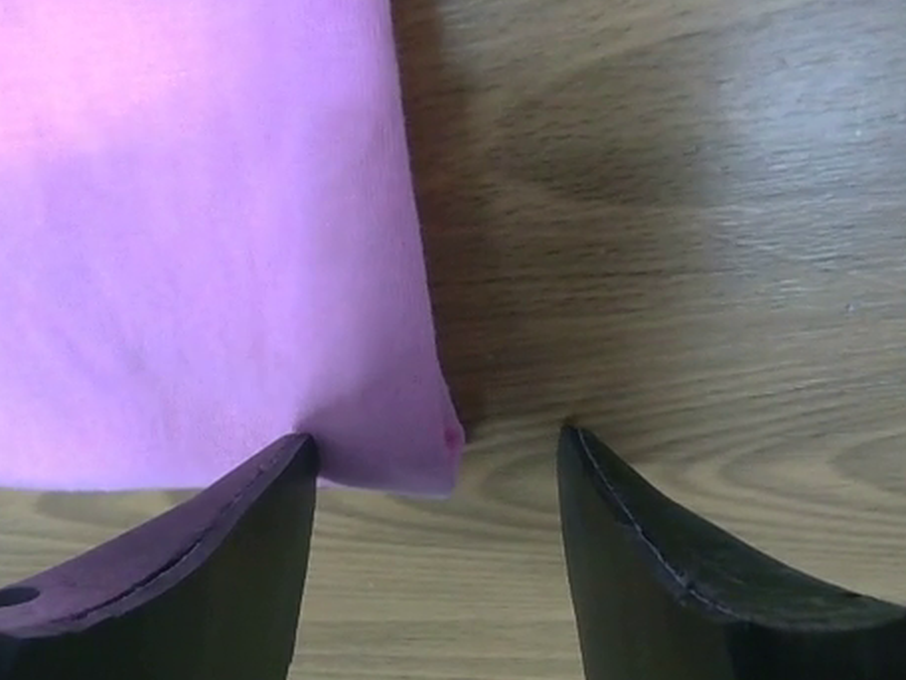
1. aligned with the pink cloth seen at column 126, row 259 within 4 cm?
Nope.
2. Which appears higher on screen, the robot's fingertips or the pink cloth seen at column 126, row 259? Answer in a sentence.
The pink cloth seen at column 126, row 259 is higher in the image.
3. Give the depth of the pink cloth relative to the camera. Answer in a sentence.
In this image, the depth of the pink cloth is roughly 13.2 cm.
